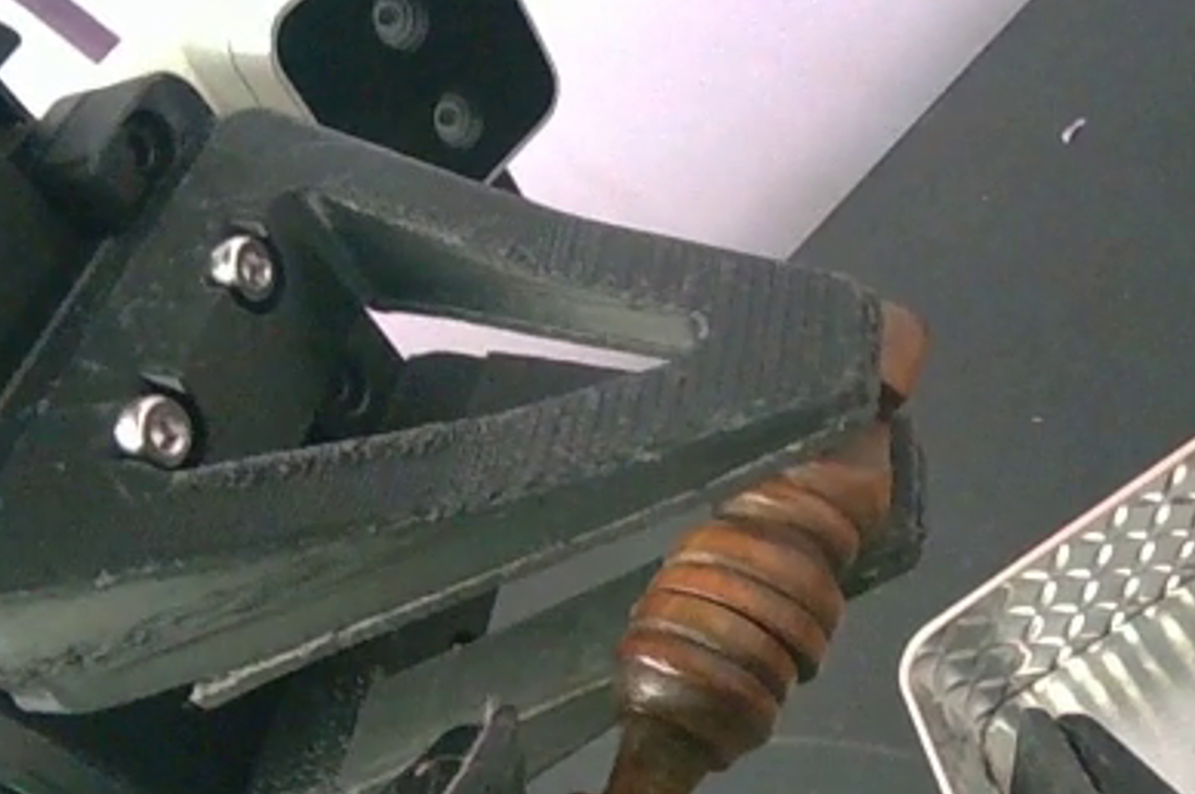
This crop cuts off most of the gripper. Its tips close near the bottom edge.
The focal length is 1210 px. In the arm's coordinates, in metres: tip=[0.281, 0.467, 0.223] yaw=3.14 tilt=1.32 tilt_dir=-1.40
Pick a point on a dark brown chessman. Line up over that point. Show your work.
Dark brown chessman: pixel (737, 613)
Where the gripper would land: (771, 783)
Error right in the image ≈ 0.002 m
Error up in the image ≈ 0.011 m
Image right, in the arm's axes = (cos(yaw), sin(yaw)) = (cos(3.14), sin(3.14)) = (-1.000, 0.002)
Image up, in the arm's axes = (-sin(yaw), cos(yaw)) = (-0.002, -1.000)
Move = error right · image right + error up · image up = 0.002 · (-1.000, 0.002) + 0.011 · (-0.002, -1.000) = (-0.002, -0.011) m
Target = tip + move = (0.281, 0.467) + (-0.002, -0.011) = (0.279, 0.456) m
Length of the move = √((-0.002)² + (-0.011)²) = 0.011 m
Lined up already (within 0.02 m)? 0.011 < 0.02, so yes
